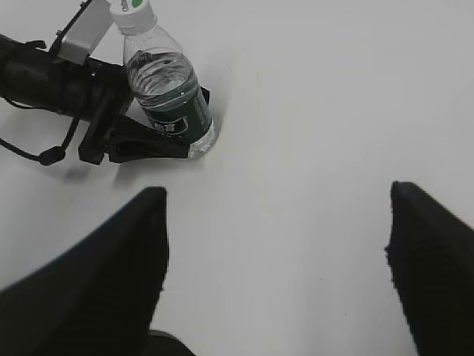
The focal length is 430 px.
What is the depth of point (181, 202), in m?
0.425
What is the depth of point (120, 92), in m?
0.412
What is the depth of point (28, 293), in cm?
7.2
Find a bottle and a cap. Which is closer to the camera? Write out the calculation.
Bottle: pixel (163, 80), depth ≈ 38.2 cm
Cap: pixel (134, 16), depth ≈ 33.8 cm
Compare the depths: 33.8 < 38.2
Closer to the camera: cap
